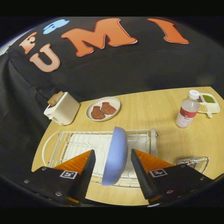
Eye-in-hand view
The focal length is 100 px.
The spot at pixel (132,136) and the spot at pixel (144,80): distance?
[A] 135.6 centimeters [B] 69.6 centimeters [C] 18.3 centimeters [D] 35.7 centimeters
D
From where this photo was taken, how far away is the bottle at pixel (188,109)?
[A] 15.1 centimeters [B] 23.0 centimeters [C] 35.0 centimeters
B
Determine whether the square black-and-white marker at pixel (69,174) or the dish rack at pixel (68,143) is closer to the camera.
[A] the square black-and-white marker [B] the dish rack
A
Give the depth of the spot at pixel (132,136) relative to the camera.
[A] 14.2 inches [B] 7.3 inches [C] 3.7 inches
A
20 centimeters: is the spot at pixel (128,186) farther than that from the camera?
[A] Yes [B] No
A
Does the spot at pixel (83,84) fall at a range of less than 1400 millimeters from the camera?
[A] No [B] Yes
B
